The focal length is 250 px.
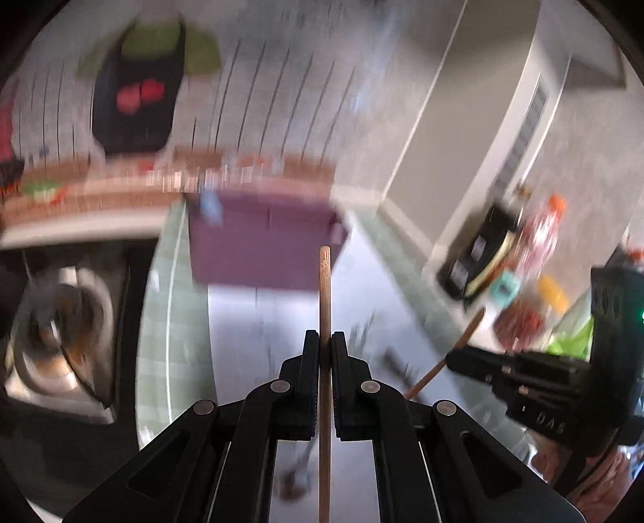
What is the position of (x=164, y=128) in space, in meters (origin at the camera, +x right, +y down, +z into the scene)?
(-0.257, -0.232, 0.291)

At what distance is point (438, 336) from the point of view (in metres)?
0.355

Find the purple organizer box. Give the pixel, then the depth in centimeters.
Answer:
[265,250], 27.3 centimeters

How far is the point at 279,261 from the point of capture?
0.289 meters

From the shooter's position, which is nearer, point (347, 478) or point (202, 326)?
point (347, 478)

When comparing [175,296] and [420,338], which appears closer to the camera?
[175,296]

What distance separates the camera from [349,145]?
44.4 cm

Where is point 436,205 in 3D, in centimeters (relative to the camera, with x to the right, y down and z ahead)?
(22.0, -12.9, 43.4)

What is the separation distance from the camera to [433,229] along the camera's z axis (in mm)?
443

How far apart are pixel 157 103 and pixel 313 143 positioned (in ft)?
0.959

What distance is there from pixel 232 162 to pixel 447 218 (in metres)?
0.404

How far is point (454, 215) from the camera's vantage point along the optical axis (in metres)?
0.398

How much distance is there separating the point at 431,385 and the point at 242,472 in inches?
12.27

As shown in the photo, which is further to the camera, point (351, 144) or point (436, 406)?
point (351, 144)

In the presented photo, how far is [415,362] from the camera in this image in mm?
310

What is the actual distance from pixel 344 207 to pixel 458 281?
0.286m

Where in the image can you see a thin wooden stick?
[323, 289]

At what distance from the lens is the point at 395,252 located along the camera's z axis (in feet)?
1.549

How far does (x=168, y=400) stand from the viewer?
0.570 ft
